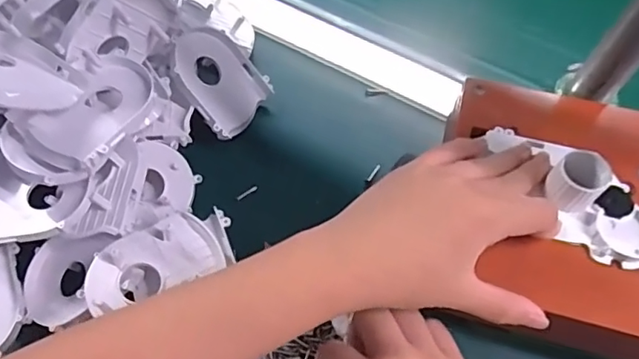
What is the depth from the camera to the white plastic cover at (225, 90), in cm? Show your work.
Edge pixels: (179, 36), (251, 122)
Physical span across the line of sight ≈ 8.6 cm
Span in pixels = √((251 - 179)² + (122 - 36)²) = 112 px
Focal length ≈ 550 px
Distance = focal length · physical span / span in pixels = 550 · 8.6 / 112 = 42.2 cm
